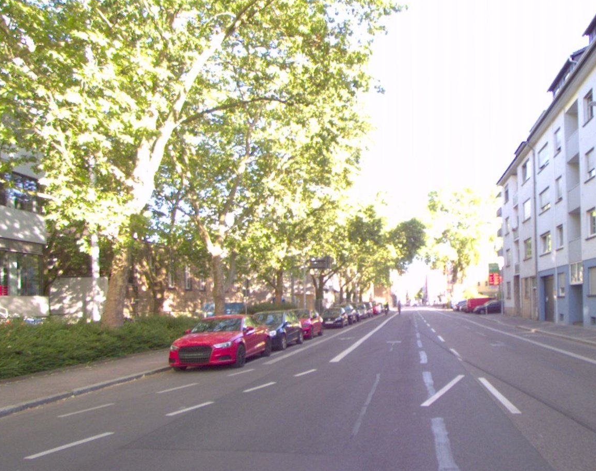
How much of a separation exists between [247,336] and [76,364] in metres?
4.30

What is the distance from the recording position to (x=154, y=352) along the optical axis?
17186 millimetres

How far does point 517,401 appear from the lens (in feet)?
22.6

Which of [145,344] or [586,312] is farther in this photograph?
[586,312]

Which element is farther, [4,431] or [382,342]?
[382,342]

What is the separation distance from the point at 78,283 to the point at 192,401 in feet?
117

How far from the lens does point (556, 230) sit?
25630mm

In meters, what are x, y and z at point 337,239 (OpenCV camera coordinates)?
(3.50, 0.45, 37.81)

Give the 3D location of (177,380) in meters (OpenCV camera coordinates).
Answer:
(-2.79, 3.60, 12.06)

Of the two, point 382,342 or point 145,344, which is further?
point 382,342

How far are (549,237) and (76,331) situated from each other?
25640mm

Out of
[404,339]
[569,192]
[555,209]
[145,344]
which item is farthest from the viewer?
[555,209]

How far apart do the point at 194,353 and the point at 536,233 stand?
25795 millimetres

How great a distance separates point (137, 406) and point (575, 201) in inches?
893

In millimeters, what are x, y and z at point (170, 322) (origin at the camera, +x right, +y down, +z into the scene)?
(-4822, 3629, 20371)

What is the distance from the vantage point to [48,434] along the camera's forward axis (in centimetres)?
750

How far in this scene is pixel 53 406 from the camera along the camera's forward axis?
380 inches

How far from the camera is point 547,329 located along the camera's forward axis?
21.6 m

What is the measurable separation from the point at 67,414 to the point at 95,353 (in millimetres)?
5463

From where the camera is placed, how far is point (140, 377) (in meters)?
12.7

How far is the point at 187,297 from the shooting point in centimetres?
5422

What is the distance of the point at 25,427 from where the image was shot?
26.8 ft

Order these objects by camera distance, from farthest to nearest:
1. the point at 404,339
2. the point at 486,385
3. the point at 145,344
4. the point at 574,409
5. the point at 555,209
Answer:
the point at 555,209 → the point at 404,339 → the point at 145,344 → the point at 486,385 → the point at 574,409
